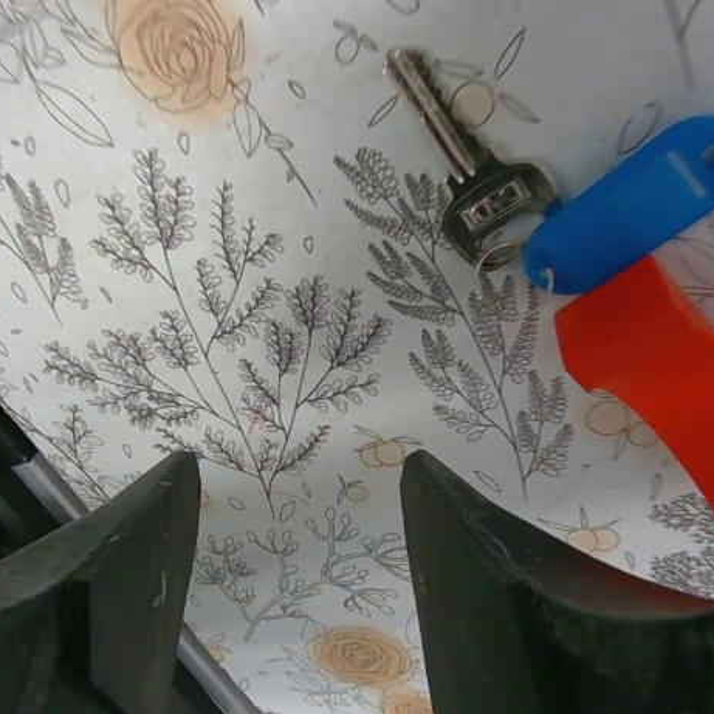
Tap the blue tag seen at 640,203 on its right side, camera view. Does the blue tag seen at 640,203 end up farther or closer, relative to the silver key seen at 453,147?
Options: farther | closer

closer

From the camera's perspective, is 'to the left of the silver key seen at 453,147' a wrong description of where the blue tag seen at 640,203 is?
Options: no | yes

yes

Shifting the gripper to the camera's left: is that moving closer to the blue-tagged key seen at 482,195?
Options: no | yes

no

